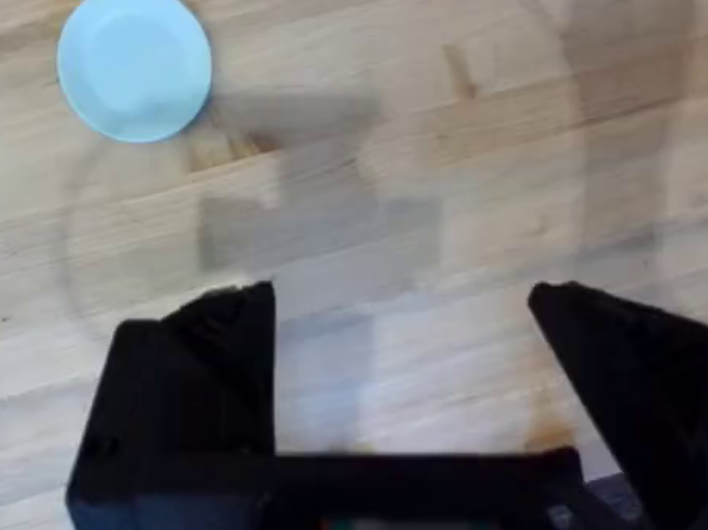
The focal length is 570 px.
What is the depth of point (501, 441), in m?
0.51
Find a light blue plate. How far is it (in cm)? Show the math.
Location: (134, 60)
Edges: (56, 63), (211, 63)
Apparent size = 211 - 56 = 155 px
Real size: about 11.5 cm
Depth = focal length * real size / apparent size = 570 * 11.5 / 155 = 42.3 cm
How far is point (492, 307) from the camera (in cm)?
48.4
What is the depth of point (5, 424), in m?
0.47
